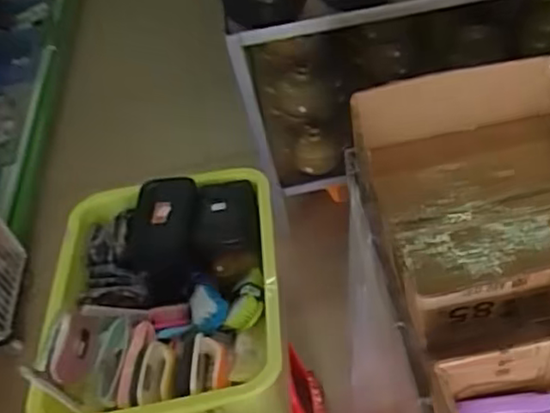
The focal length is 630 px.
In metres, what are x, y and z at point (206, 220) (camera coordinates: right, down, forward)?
(-0.116, 0.027, 1.182)

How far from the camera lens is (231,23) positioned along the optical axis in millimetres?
1814

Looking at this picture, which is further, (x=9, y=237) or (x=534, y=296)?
(x=9, y=237)

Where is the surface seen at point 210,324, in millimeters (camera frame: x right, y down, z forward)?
(-101, 196, 1072)

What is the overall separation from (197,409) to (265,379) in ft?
0.35

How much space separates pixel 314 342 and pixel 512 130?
0.88 meters

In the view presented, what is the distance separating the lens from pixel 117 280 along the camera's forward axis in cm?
119.0

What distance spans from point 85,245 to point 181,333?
11.50 inches

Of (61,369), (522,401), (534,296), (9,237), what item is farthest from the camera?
(9,237)

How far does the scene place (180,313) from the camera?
1124 mm

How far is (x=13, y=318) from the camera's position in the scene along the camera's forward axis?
213.0cm

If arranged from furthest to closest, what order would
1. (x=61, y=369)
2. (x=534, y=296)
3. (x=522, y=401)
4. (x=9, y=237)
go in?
(x=9, y=237), (x=61, y=369), (x=534, y=296), (x=522, y=401)

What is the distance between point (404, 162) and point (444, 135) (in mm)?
107

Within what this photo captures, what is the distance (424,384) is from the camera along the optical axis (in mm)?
852

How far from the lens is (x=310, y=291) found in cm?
222.2

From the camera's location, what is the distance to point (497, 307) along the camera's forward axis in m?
0.84

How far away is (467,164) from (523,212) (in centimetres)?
15.2

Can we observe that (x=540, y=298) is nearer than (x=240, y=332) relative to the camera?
Yes

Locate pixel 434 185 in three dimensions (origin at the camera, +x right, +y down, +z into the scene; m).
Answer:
(0.303, -0.041, 1.165)

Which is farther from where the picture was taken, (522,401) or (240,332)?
(240,332)

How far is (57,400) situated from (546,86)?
3.160ft

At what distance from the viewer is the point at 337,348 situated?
5.598 ft

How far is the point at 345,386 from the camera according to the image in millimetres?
1661
